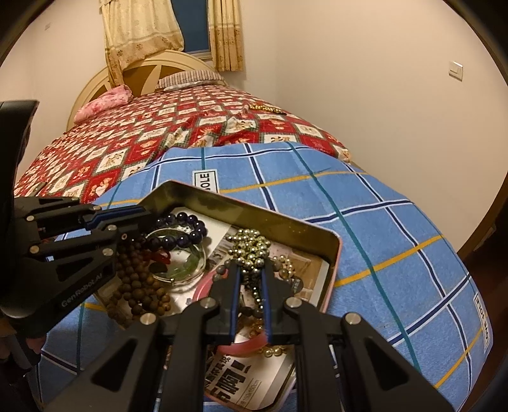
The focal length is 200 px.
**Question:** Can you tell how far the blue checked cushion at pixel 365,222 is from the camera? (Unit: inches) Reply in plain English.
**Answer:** Its depth is about 8.0 in.

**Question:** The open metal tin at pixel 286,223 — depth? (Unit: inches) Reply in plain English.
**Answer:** It's roughly 6.7 in from the lens.

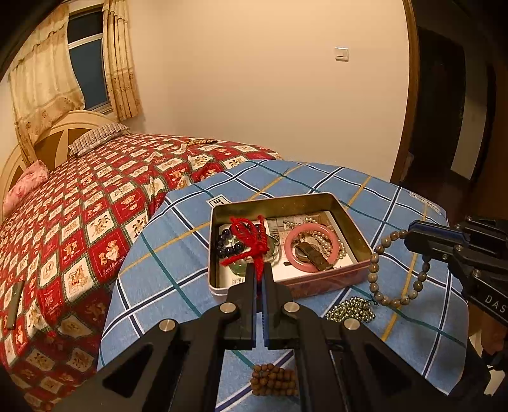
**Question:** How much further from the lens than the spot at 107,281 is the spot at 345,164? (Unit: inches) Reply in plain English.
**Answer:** 37.9 in farther.

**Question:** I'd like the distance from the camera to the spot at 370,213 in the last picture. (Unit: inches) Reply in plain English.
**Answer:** The spot at 370,213 in the last picture sits about 12.6 in away.

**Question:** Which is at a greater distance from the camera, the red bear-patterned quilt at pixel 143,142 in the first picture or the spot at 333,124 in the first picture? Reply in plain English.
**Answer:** The spot at 333,124 in the first picture lies farther out.

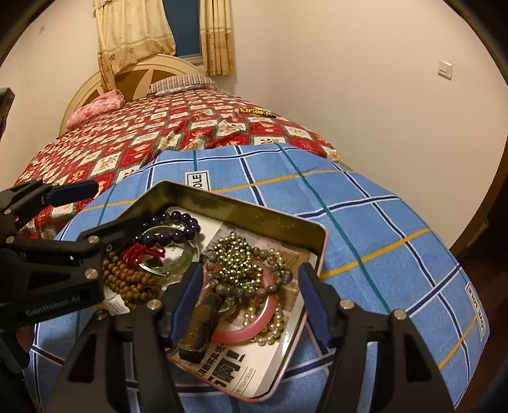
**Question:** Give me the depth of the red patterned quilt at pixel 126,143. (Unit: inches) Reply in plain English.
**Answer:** Roughly 17.7 in from the viewpoint.

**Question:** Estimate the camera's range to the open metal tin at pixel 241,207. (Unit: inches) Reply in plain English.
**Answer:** It's 7.5 in away.

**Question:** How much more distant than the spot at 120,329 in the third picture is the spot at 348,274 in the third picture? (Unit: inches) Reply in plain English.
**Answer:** Roughly 4.4 in.

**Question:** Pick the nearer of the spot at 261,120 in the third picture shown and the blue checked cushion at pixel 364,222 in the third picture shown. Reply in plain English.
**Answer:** The blue checked cushion at pixel 364,222 in the third picture shown is nearer.

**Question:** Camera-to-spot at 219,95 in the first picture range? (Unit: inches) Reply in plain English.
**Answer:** Somewhere near 35.5 in.

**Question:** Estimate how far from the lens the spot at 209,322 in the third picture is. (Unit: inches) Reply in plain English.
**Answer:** Close to 4.8 in.

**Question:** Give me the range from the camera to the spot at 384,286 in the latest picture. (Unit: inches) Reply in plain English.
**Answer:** It's about 6.0 in away.

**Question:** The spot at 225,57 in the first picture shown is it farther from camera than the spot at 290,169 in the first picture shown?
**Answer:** yes

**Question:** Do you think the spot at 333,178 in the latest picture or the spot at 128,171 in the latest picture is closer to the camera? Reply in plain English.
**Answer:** Closer: the spot at 333,178 in the latest picture

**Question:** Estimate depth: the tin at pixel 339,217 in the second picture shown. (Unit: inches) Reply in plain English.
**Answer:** About 11.6 in from the camera.

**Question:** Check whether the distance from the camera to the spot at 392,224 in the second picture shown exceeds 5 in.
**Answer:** yes

